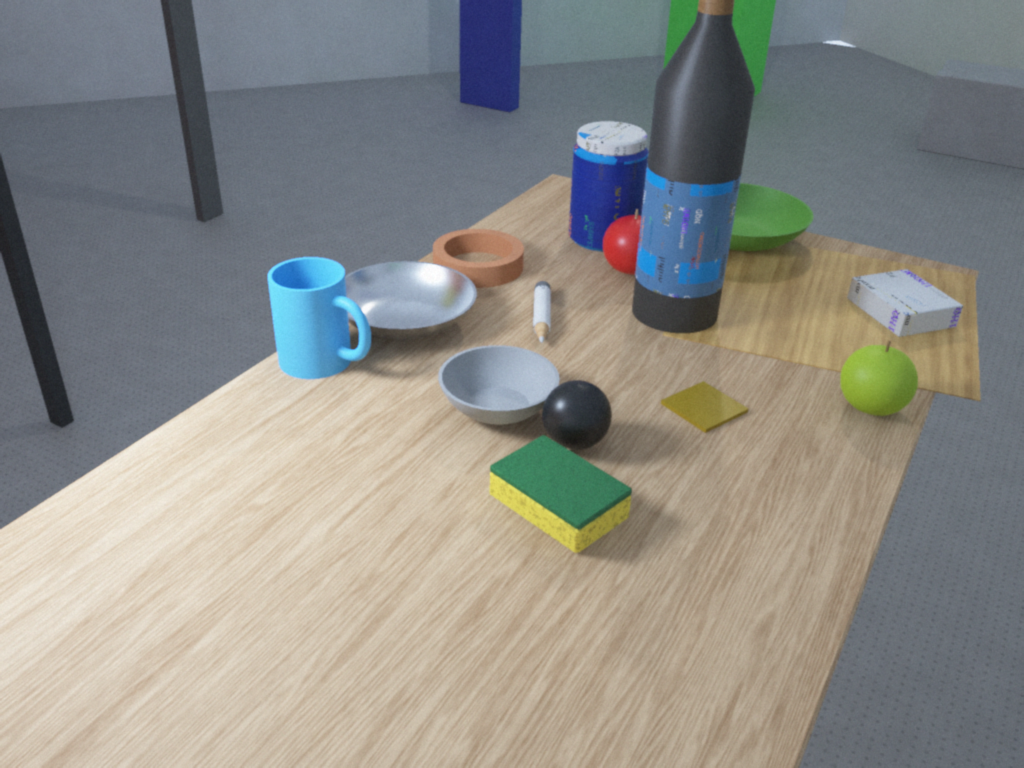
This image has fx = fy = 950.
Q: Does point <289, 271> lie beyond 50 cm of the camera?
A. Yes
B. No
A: A.
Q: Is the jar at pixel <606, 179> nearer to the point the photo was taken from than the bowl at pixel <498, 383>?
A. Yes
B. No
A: B.
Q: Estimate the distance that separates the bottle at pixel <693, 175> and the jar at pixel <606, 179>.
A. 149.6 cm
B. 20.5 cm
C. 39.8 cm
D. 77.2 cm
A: B.
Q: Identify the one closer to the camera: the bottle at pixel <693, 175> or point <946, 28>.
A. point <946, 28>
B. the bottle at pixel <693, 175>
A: B.
